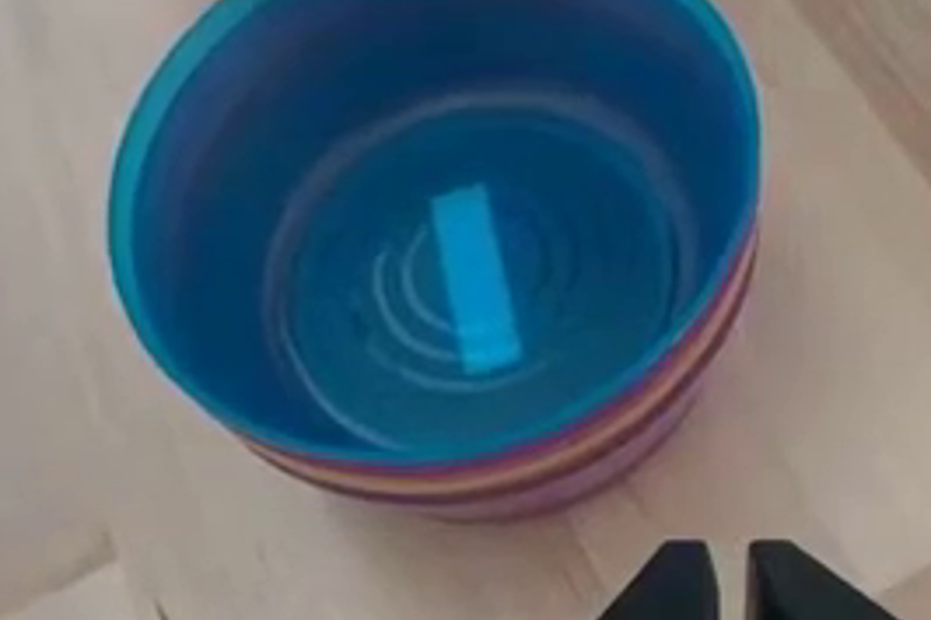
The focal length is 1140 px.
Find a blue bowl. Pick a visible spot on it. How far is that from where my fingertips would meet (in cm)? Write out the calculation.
Where the fingertips would meet: at (748, 585), depth ≈ 10.9 cm
Blue bowl: at (439, 166), depth ≈ 24.7 cm
Forward = object depth - fingertip depth = 24.7 - 10.9 = 13.8 cm
Right of the fingertips ≈ -5.4 cm
Down from the fingertips ≈ -6.8 cm
Total distance = √(forward² + right² + down²) = √(13.8² + (-5.4)² + (-6.8)²) = 16.3 cm
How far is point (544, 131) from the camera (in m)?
0.25
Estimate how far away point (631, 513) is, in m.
0.24
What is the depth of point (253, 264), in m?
0.23
